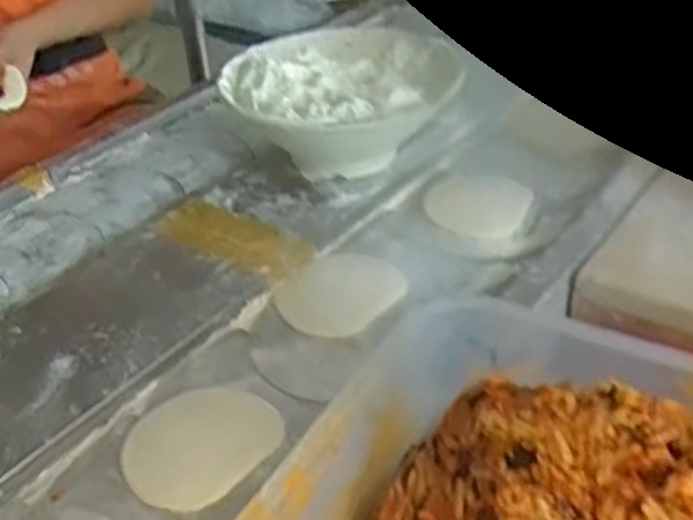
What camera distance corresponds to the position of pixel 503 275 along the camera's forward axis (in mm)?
695

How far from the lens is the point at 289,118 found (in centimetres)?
73.9

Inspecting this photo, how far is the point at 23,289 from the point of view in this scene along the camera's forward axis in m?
0.72

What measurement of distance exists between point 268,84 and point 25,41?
1.237ft

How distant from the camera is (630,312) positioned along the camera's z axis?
671 millimetres

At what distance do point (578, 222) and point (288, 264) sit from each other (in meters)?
0.24

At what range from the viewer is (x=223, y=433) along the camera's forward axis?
0.56 metres

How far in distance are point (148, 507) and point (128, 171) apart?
0.43 m

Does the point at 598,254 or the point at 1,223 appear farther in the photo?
the point at 1,223

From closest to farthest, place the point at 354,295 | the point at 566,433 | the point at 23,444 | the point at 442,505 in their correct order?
the point at 566,433 → the point at 442,505 → the point at 23,444 → the point at 354,295

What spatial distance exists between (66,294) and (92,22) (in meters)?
0.53

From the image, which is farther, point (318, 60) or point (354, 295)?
point (318, 60)

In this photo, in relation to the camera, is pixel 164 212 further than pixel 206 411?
Yes

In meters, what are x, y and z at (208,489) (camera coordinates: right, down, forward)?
(-0.084, 0.139, 0.534)

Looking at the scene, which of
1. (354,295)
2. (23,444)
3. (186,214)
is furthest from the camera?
(186,214)

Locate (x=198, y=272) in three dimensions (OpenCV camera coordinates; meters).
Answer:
(-0.117, 0.010, 0.693)

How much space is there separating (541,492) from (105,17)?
909 mm

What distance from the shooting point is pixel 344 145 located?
0.79m

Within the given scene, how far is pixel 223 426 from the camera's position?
1.864 ft

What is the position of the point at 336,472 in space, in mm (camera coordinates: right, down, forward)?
(-5, 109, 455)

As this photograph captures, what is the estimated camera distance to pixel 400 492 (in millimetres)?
451

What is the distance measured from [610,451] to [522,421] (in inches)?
1.57

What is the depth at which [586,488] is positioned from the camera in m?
0.39
